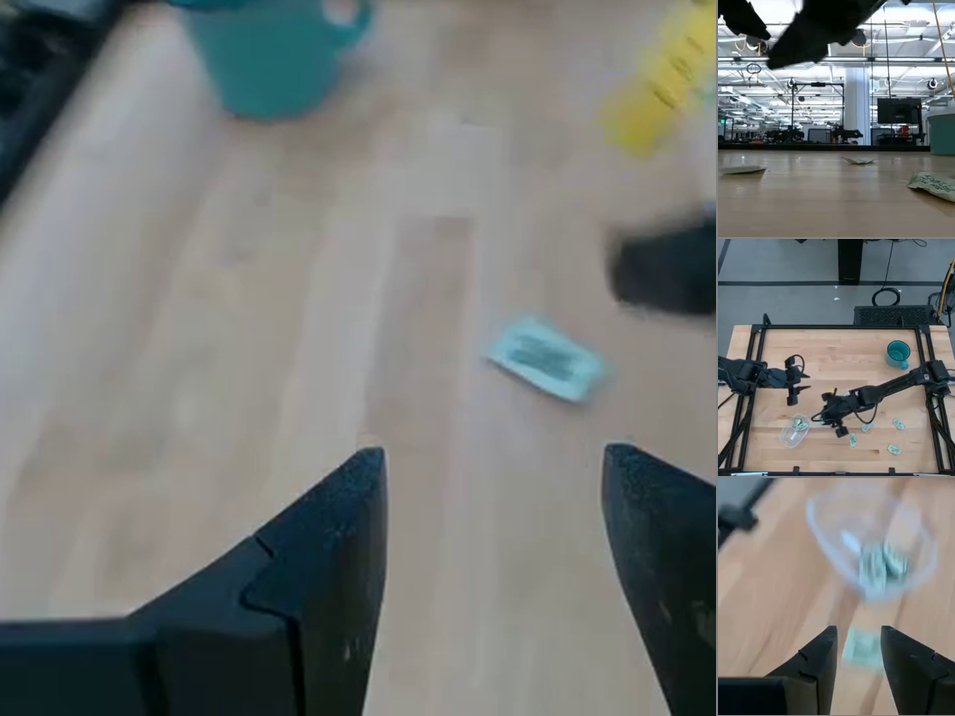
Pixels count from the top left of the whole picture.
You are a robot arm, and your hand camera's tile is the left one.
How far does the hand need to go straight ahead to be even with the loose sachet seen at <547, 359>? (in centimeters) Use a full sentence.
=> The forward distance from the fingertips along the tool axis to the loose sachet seen at <547, 359> is 24.2 centimeters.
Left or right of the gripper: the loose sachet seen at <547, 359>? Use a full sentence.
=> Aligning the TCP with the loose sachet seen at <547, 359> requires a shift to the right.
